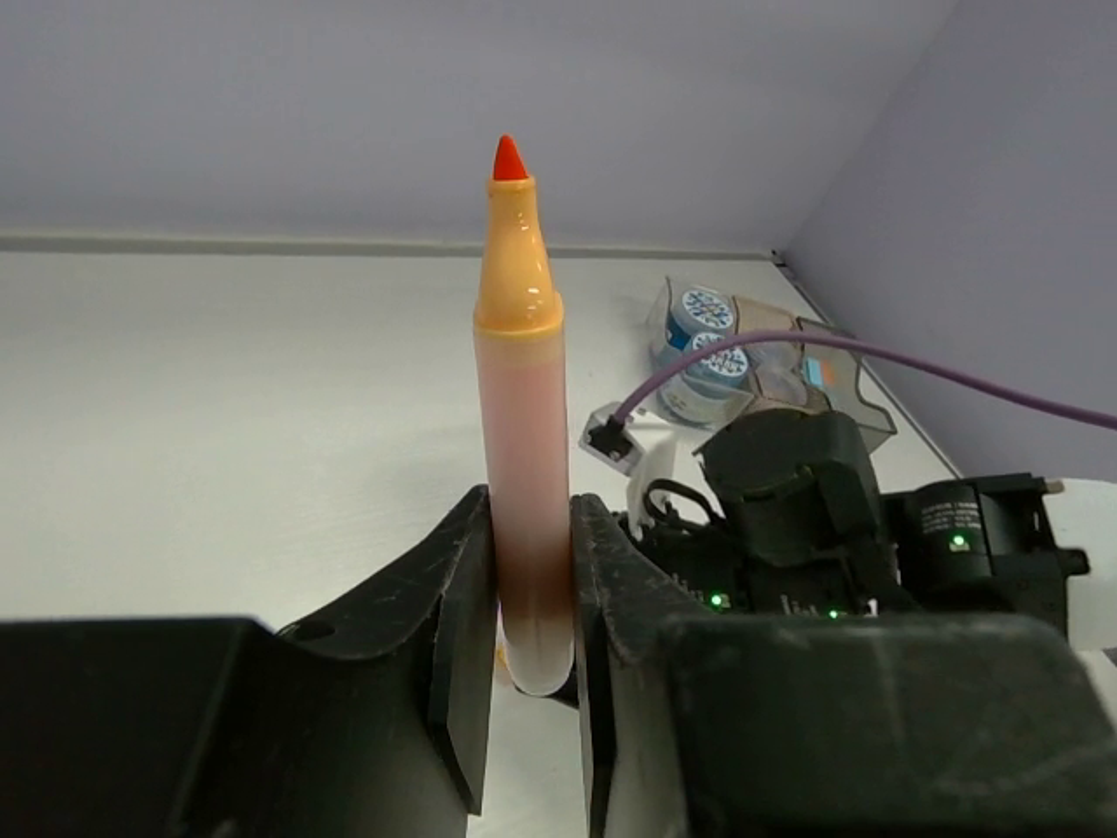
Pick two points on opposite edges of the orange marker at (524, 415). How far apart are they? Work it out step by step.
True size: about 1.3 cm
Edge pixels: (482, 417), (566, 415)
Apparent size = sqrt((566 - 482)^2 + (417 - 415)^2) = 84 px
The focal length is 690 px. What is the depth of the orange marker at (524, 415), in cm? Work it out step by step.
Distance from the camera = focal length * true size / apparent size = 690 * 1.3 / 84 = 10.7 cm
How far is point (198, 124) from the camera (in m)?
0.56
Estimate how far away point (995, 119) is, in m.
0.77
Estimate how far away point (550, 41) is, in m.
0.63
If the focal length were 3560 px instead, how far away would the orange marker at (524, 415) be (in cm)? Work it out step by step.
Distance from the camera = focal length * true size / apparent size = 3560 * 1.3 / 84 = 55.1 cm
